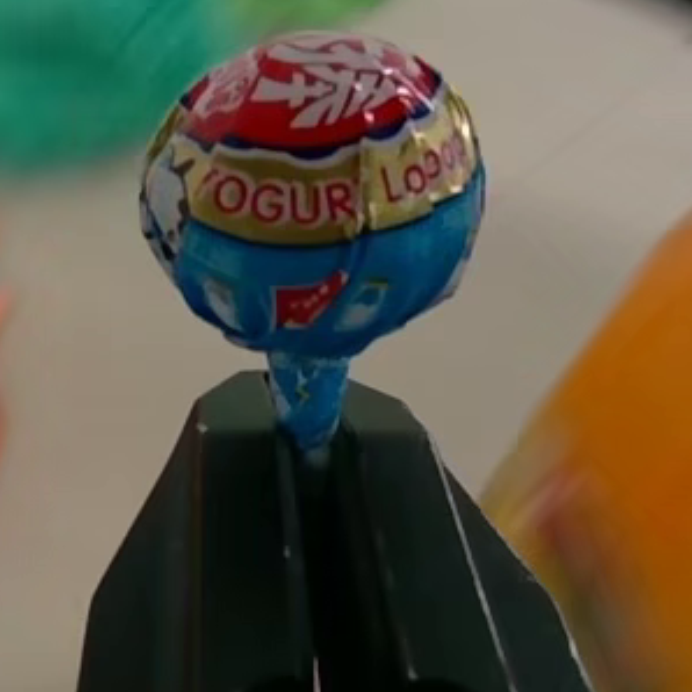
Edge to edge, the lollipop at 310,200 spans 27 mm.
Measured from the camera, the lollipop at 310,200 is 70 mm away.
